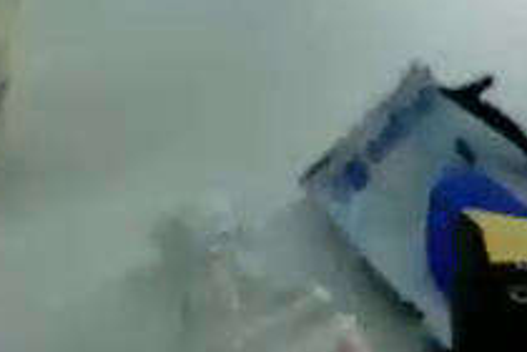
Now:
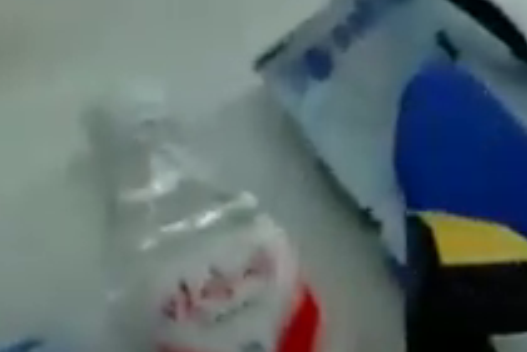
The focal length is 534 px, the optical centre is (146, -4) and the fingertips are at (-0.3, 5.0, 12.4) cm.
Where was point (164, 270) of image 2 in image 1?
out of view
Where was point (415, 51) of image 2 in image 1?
[437, 159]
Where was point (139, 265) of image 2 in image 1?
out of view
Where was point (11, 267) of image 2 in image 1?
out of view
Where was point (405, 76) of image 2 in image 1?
[430, 182]
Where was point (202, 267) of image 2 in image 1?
out of view
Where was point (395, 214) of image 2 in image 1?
[432, 303]
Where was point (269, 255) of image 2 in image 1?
[350, 343]
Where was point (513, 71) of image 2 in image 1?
[524, 169]
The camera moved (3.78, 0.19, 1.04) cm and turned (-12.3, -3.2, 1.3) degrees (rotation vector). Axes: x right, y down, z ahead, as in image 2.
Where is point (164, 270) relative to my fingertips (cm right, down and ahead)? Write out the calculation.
Same point in image 1: out of view, so can't triangulate
Depth ~ 13.2 cm
Right of the camera ~ 0.5 cm
Down from the camera ~ 7.5 cm
From the fingertips = (right, down, depth) - fingertips = (0.5, 7.5, 13.2) - (-0.3, 5.0, 12.4) = (0.8, 2.5, 0.8) cm
Between the fingers? no
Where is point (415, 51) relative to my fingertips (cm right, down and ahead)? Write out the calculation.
Same point in image 1: (437, 159)
Lens distortion: too large to triangulate
Depth ~ 22.7 cm
Right of the camera ~ 12.6 cm
Down from the camera ~ 2.6 cm
From the fingertips = (right, down, depth) - fingertips = (12.6, 2.6, 22.7) - (-0.3, 5.0, 12.4) = (12.9, -2.4, 10.3) cm
Between the fingers? no
